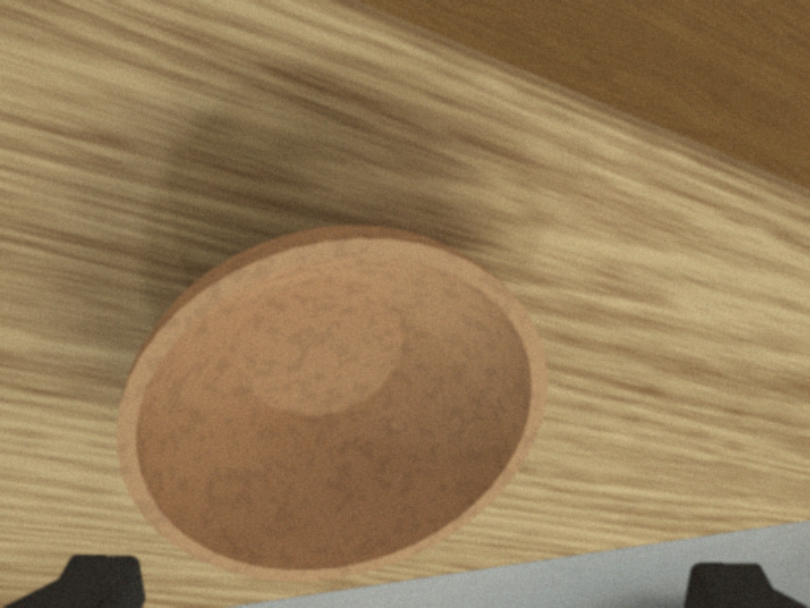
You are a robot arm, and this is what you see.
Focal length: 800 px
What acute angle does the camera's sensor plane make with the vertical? 55 degrees
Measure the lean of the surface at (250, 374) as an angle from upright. 89 degrees
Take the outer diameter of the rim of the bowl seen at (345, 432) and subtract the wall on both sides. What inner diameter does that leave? 10.8 centimetres
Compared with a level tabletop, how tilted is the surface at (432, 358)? 40 degrees
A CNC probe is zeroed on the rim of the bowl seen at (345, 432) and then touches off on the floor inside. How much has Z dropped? 3.9 centimetres
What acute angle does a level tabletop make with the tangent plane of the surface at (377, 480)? 51 degrees
